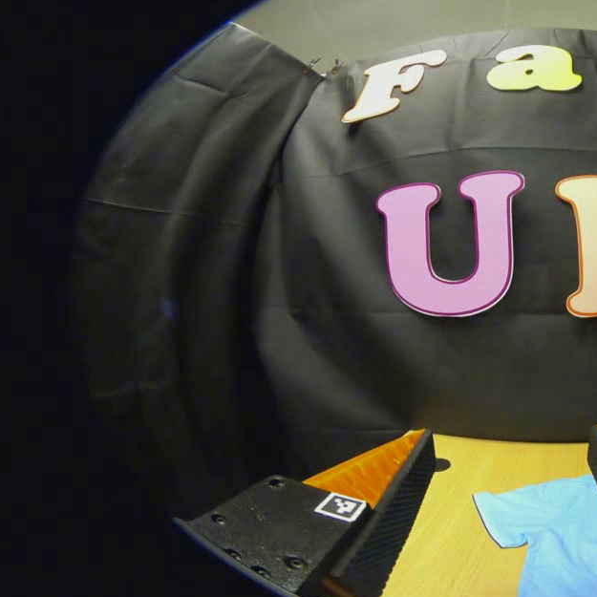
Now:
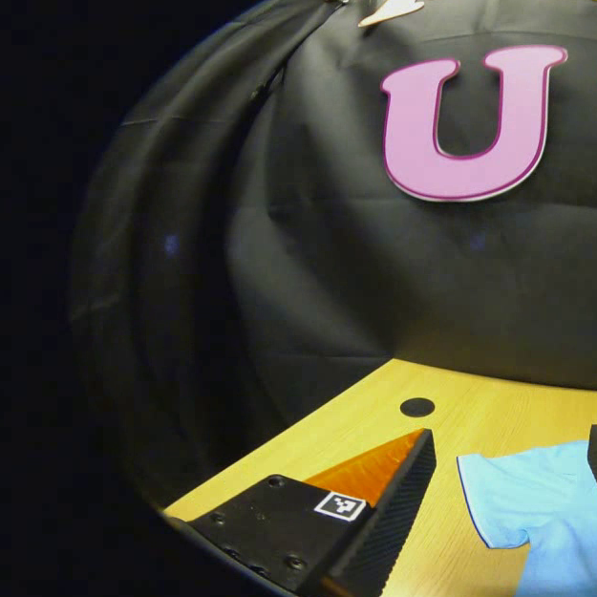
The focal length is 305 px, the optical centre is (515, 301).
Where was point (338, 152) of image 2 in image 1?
[349, 267]
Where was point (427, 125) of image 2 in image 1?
[421, 251]
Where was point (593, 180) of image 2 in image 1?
[552, 291]
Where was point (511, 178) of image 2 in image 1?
[491, 299]
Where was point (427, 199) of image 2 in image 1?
[429, 314]
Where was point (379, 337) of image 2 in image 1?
[397, 415]
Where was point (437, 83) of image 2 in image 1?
[424, 210]
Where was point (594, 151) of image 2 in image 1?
[552, 265]
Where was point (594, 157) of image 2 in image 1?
[552, 270]
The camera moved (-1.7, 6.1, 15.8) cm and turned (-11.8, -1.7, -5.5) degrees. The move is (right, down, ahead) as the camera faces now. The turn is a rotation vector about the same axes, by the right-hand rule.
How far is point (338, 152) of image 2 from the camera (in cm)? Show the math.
In image 1: (349, 267)
Lens distortion: too large to triangulate
Depth ≈ 41.8 cm
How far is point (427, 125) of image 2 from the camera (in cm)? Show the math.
In image 1: (421, 251)
Lens distortion: too large to triangulate
Depth ≈ 38.3 cm
